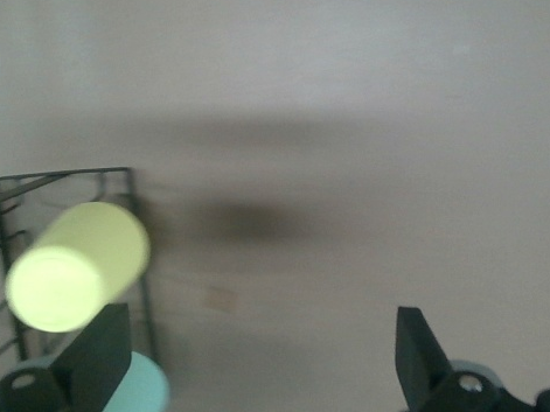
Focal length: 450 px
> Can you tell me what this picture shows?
A view from above a plain grey surface shows a pale yellow cup-like object and a light blue one by a dark wire rack, with black gripper fingers at the bottom edge.
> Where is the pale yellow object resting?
In the wire rack
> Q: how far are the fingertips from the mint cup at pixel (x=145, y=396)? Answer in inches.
9.5 inches.
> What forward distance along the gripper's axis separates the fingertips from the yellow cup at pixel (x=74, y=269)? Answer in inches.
4.6 inches.
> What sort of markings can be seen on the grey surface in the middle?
Blurry dark shadows or smudges
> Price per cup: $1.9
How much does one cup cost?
Each cup costs $1.9.
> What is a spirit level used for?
It is used to check whether a surface is perfectly horizontal or vertical.
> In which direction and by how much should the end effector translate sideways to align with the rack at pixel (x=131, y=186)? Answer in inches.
5.6 inches left.
